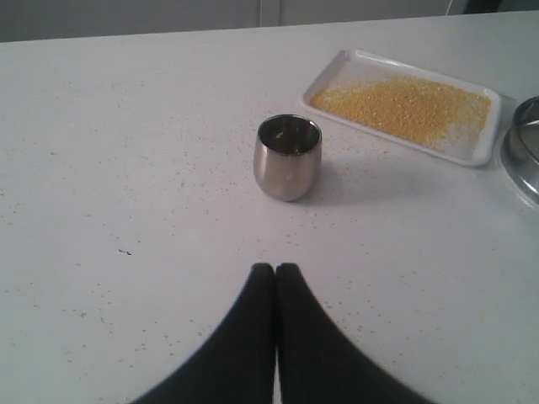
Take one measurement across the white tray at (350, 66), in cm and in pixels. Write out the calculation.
Real span ~ 26.0 cm
Edges: (320, 73), (495, 133)
Span in pixels = sqrt((495 - 320)**2 + (133 - 73)**2) = 185 px
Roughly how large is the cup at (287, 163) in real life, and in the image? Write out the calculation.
Real span ~ 9.4 cm
Edges: (287, 114), (287, 200)
Span in pixels = 200 - 114 = 86 px
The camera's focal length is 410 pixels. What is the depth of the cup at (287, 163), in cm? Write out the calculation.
Depth = focal length * real span / span in pixels = 410 * 9.4 / 86 = 44.8 cm
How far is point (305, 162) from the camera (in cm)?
41.8
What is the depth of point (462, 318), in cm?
37.9
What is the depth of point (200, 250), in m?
0.41
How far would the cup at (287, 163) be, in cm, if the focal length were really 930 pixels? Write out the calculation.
Depth = focal length * real span / span in pixels = 930 * 9.4 / 86 = 101.7 cm
